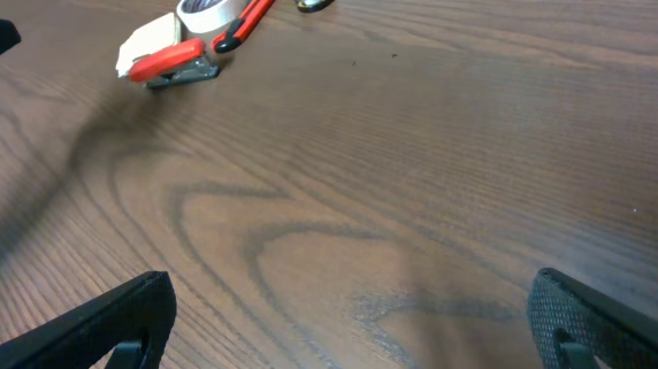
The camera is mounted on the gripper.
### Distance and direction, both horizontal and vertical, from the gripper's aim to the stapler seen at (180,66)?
18.2 cm left, then 0.1 cm up

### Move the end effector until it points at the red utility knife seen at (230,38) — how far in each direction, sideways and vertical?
13.8 cm left, then 2.4 cm up

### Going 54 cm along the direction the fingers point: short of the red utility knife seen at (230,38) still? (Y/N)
N

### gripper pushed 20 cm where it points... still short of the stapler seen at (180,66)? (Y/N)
Y

